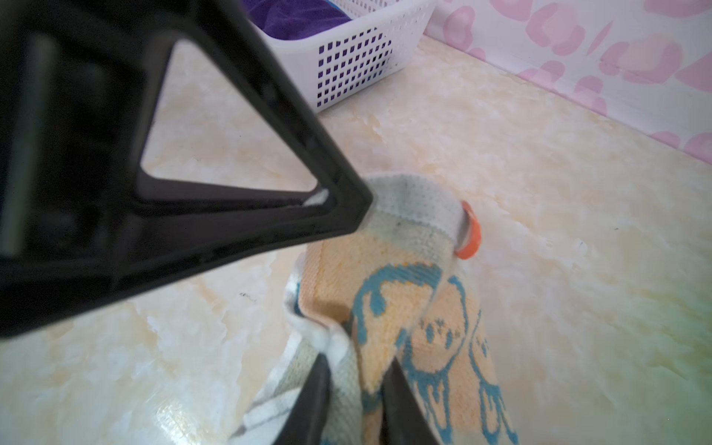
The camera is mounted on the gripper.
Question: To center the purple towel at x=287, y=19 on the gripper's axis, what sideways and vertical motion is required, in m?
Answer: 0.092m to the left / 0.173m up.

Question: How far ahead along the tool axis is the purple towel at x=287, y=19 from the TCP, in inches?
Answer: Approximately 15.4in.

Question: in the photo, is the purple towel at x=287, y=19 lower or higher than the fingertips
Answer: Higher.

